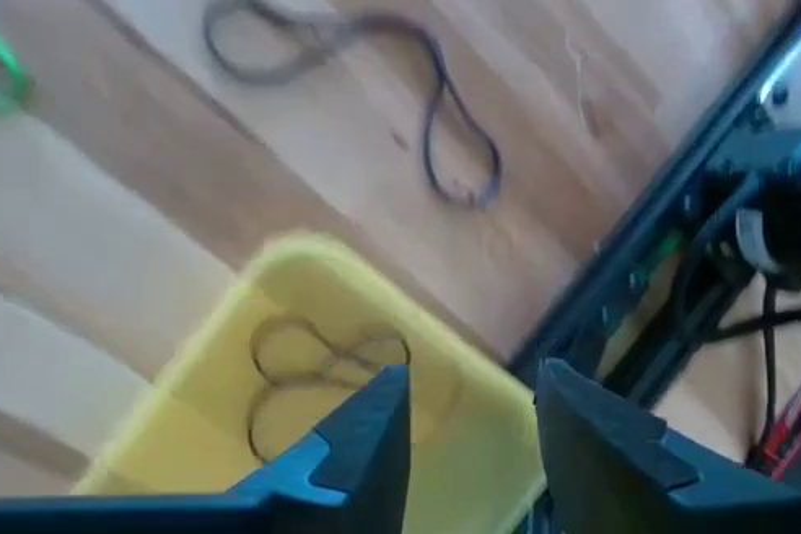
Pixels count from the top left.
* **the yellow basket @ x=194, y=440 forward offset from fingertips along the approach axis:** 8 centimetres
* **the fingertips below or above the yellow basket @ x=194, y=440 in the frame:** above
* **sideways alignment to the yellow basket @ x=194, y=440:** 10 centimetres to the left
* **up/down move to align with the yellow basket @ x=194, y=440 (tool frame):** 7 centimetres down
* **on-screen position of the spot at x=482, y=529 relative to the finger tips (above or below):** below
